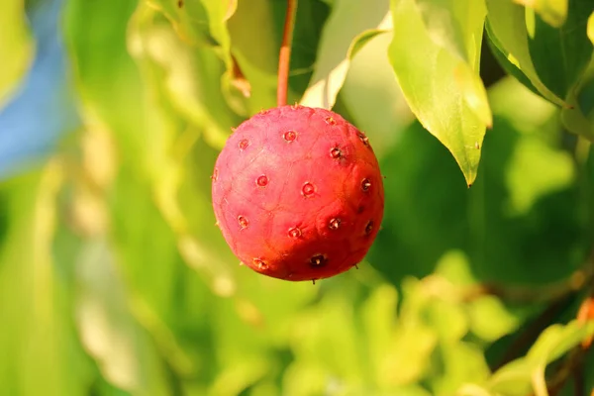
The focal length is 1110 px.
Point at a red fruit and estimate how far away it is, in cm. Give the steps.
Pixel: (299, 193)
Endpoints: (259, 114), (337, 272)
Apparent size = √((337 − 259)² + (272 − 114)²) = 176 px
Physical size ≈ 2.2 cm
Depth = focal length × physical size ÷ apparent size = 1110 × 2.2 ÷ 176 = 13.9 cm
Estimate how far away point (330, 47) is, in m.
0.154
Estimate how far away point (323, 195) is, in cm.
13.7
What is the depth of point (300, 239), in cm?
13.7
